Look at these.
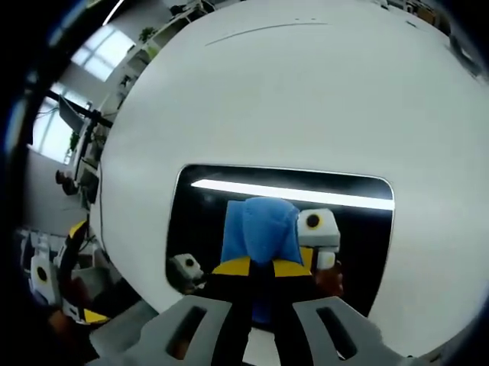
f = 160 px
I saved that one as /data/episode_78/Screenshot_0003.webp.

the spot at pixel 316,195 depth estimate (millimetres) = 126
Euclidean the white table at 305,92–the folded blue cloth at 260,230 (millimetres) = 157
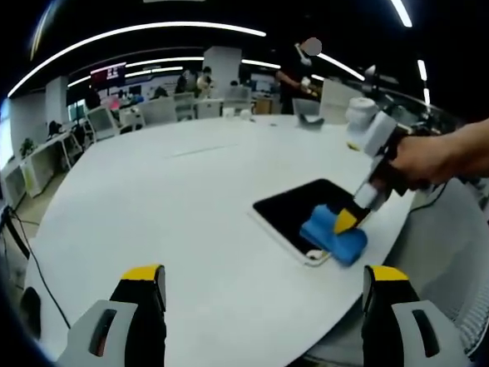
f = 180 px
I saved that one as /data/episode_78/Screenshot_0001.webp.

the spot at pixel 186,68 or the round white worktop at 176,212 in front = round white worktop at 176,212
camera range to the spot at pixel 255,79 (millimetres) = 4922
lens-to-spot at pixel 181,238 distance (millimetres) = 255
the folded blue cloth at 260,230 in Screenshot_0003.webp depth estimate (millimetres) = 101
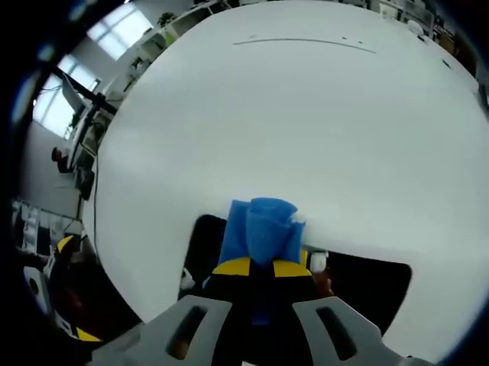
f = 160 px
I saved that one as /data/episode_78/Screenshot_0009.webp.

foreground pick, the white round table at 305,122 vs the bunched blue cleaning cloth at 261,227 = bunched blue cleaning cloth
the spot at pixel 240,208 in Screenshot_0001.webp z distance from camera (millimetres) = 326
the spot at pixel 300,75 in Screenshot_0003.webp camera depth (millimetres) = 162
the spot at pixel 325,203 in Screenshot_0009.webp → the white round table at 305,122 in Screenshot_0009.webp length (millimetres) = 87
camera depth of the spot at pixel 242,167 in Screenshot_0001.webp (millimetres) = 476
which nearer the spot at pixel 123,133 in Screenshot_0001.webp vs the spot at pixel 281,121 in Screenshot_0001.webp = spot at pixel 281,121 in Screenshot_0001.webp
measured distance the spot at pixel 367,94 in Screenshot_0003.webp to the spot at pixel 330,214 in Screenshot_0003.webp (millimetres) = 145
